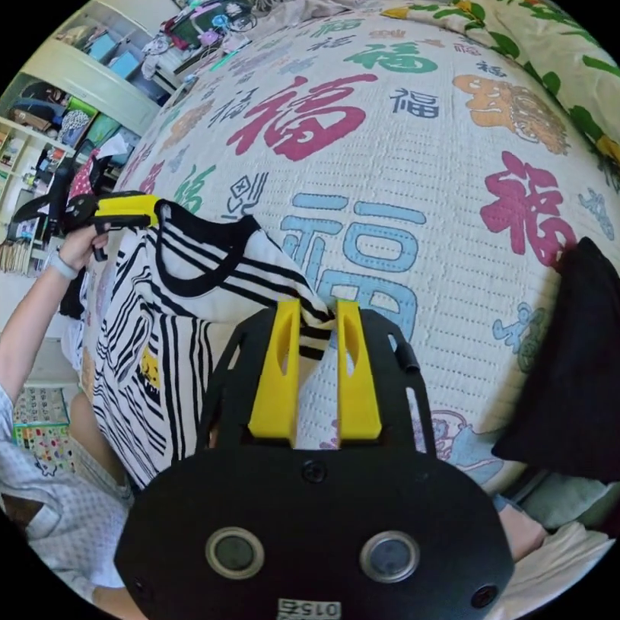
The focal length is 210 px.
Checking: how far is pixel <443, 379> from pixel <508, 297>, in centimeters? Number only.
7.6
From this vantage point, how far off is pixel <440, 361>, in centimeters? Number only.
12.6
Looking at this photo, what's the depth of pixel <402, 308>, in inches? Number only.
5.5
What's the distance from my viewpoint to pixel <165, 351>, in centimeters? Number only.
22.2
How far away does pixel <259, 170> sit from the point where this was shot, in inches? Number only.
7.8
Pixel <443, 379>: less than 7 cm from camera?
No
